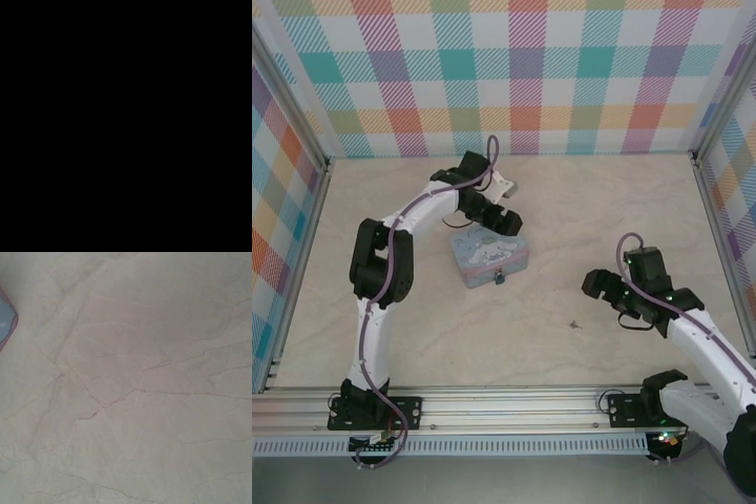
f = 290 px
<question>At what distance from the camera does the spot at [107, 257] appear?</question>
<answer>251 millimeters</answer>
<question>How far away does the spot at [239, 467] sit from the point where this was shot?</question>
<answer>180 millimeters</answer>
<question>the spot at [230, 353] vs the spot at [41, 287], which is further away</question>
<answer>the spot at [41, 287]</answer>
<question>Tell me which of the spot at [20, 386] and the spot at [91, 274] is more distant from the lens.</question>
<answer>the spot at [20, 386]</answer>
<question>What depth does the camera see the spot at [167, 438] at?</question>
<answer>209 millimeters</answer>
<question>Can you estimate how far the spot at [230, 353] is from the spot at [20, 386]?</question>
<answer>218 millimeters</answer>
